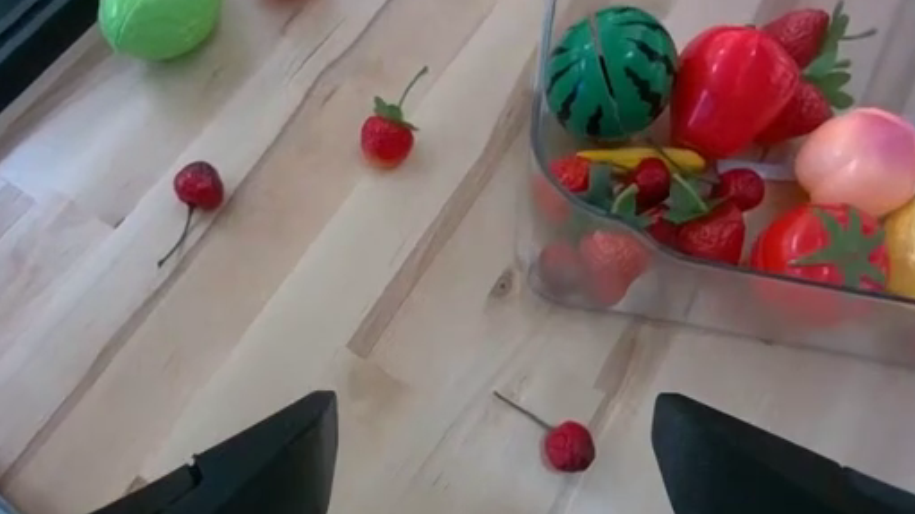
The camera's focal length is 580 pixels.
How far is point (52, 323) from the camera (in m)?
0.27
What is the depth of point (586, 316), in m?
0.28
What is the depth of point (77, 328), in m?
0.27
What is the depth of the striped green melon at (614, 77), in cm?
27.8
